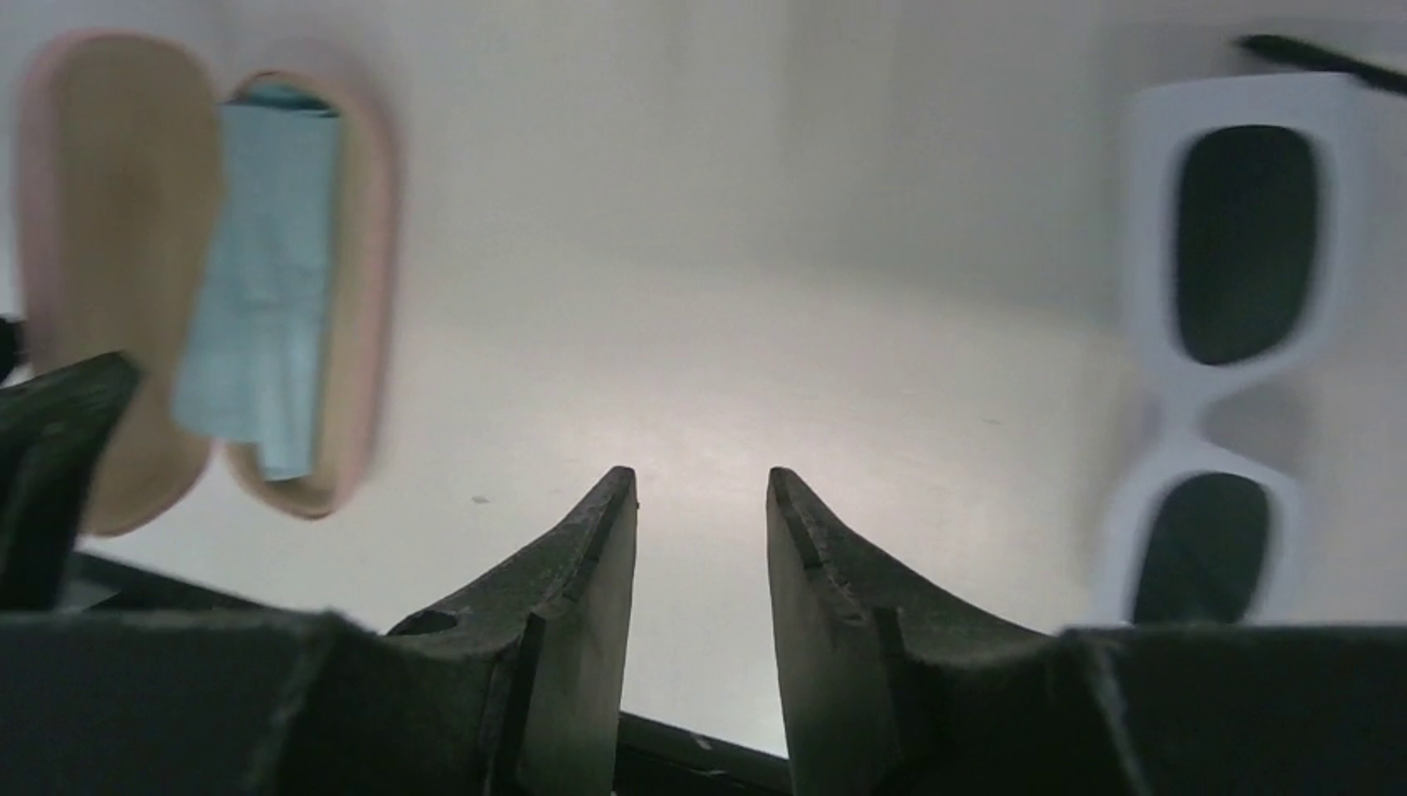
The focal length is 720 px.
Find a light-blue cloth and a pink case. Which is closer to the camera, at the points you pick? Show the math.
Light-blue cloth: at (246, 398), depth: about 26.4 cm
Pink case: at (120, 181), depth: about 20.4 cm
Depths: 20.4 < 26.4
Closer: pink case
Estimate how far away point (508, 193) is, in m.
0.226
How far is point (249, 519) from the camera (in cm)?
31.0
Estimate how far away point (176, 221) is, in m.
0.226
